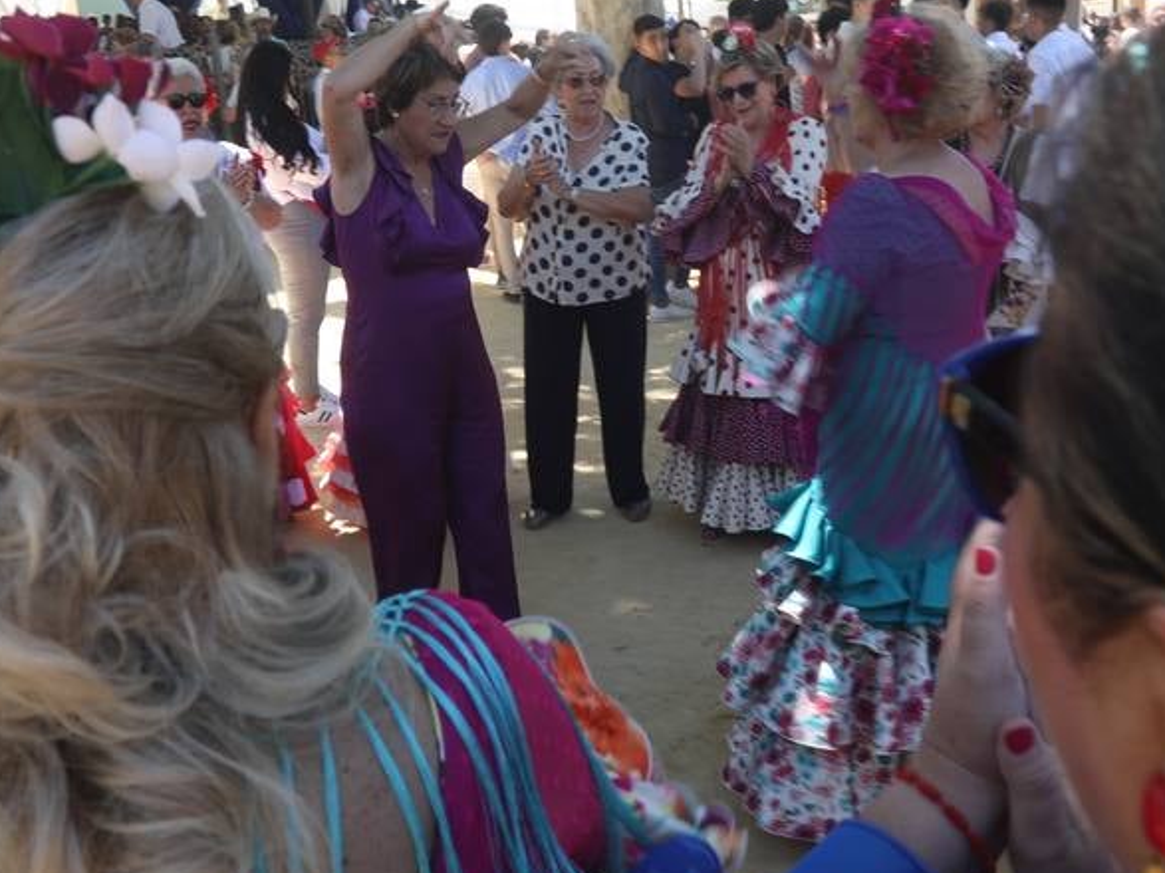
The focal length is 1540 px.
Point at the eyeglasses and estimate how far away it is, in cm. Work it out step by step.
Pixel: (987, 417)
Edge pixels: (985, 512), (991, 340)
Size in pixels = sqrt((991 - 985)^2 + (512 - 340)^2) = 172 px
Real size: about 5.5 cm
Distance = focal length * real size / size in pixels = 1540 * 5.5 / 172 = 49.2 cm
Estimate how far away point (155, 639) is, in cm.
54.3
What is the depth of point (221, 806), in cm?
51.8
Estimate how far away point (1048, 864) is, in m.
0.584
